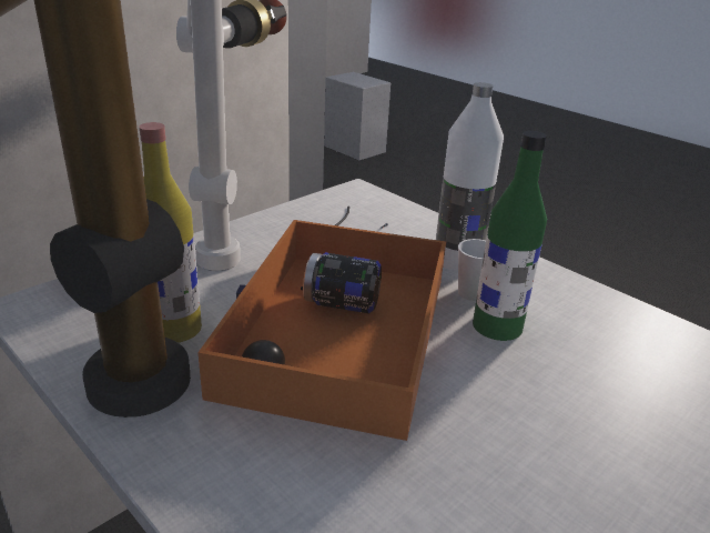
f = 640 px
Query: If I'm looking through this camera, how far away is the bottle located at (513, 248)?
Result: About 86.5 centimetres.
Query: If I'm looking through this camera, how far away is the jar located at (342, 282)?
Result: About 93.4 centimetres.
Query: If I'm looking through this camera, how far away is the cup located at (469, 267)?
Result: About 99.6 centimetres.
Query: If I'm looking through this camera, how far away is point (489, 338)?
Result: About 94.4 centimetres.
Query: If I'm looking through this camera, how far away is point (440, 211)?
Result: About 109.0 centimetres.
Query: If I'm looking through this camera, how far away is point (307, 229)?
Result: About 108.2 centimetres.
